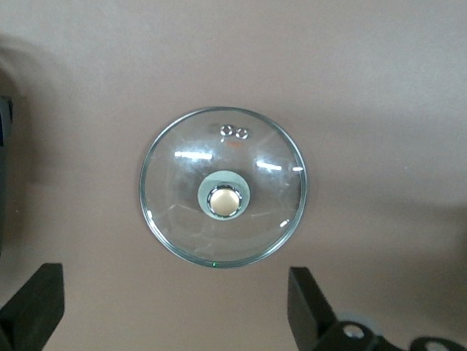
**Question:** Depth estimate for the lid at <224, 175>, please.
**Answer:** The camera is 52.5cm from the lid at <224, 175>.

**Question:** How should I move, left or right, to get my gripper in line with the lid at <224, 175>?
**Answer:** Right, no doubt.

